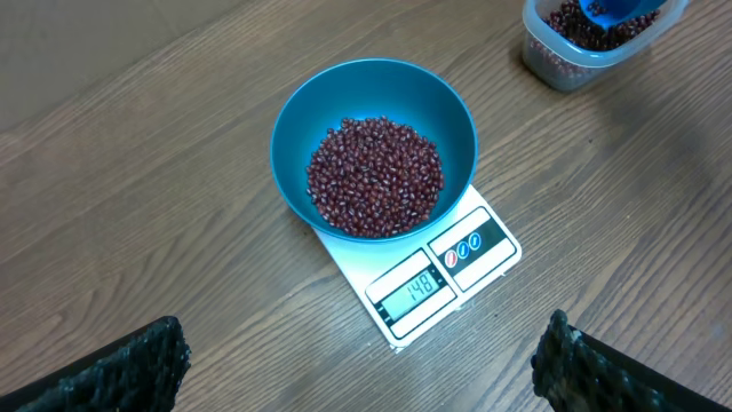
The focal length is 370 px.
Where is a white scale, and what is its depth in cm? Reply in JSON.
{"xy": [415, 275], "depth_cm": 34.3}
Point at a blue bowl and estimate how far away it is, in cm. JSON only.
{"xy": [370, 87], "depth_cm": 35.1}
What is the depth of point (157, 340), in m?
0.083
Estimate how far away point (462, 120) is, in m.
0.313
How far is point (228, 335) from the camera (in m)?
0.351
